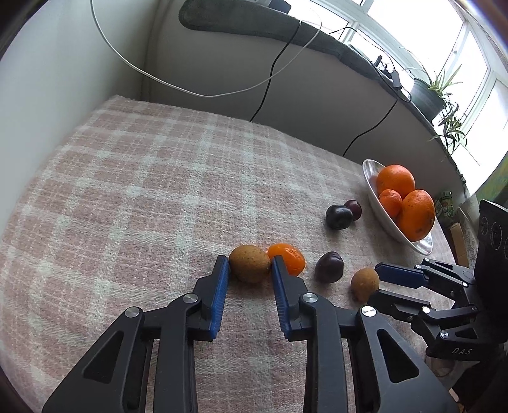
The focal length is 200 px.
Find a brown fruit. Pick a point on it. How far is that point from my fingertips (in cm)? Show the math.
Where the fingertips would meet: pixel (249, 262), depth ≈ 13.1 cm
Brown fruit: pixel (249, 263), depth ≈ 11.5 cm
Ahead = object depth - fingertip depth = 11.5 - 13.1 = -1.6 cm
Right of the fingertips ≈ 0.0 cm
Down from the fingertips ≈ -0.4 cm
Total distance = √(ahead² + right² + down²) = √((-1.6)² + 0.0² + (-0.4)²) = 1.6 cm
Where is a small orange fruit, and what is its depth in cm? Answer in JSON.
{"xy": [390, 199], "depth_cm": 20.4}
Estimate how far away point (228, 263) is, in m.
0.115
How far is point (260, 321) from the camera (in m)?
0.108
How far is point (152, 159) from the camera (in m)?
0.158
